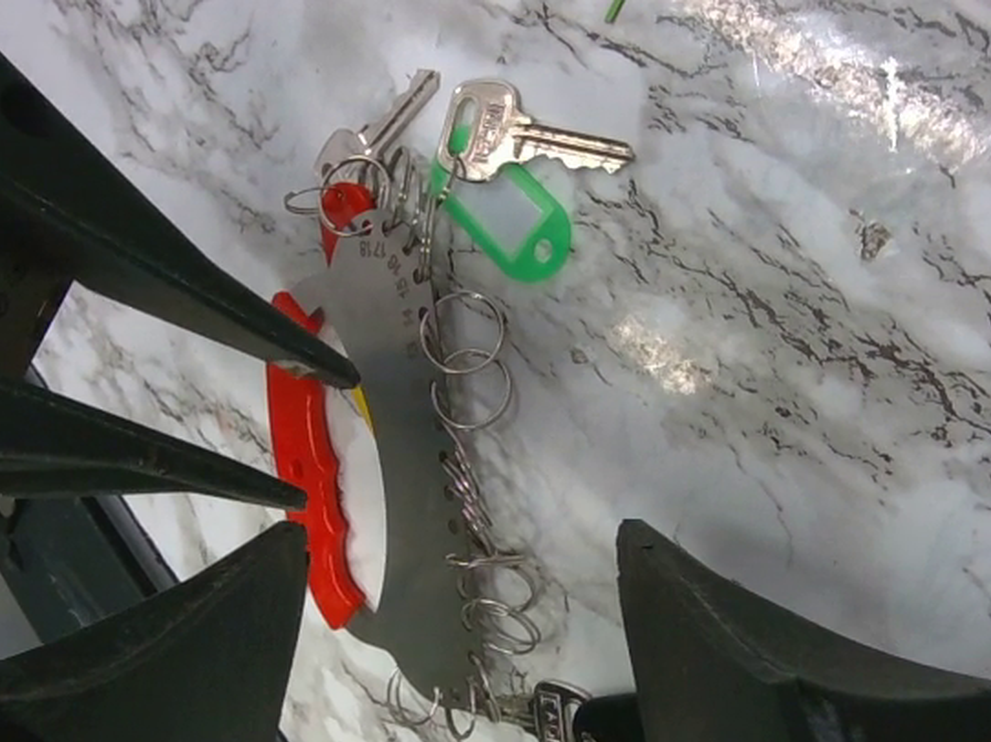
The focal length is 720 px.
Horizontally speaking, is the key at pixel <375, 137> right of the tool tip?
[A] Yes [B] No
B

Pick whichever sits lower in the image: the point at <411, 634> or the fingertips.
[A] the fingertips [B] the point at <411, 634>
B

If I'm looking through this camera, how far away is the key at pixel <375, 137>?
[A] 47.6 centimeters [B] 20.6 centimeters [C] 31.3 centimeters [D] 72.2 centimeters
B

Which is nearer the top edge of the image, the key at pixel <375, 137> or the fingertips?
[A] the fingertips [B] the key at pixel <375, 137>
B

